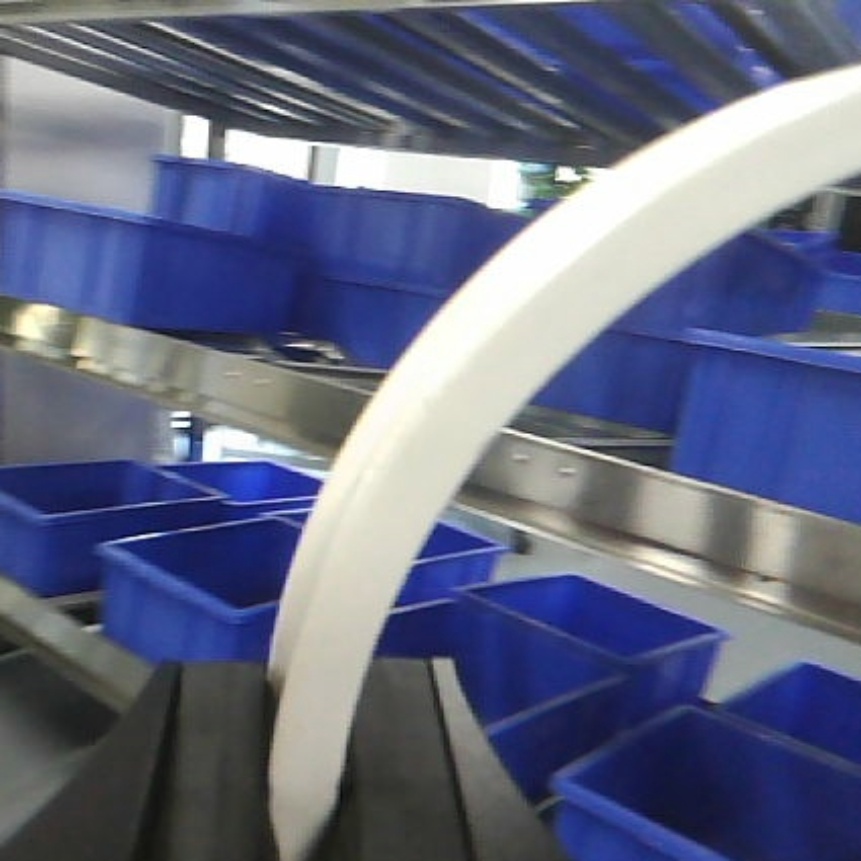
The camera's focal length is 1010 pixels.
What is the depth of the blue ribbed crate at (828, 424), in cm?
88.7
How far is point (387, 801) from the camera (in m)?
0.086
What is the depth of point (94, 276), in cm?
163.3
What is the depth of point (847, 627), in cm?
86.9
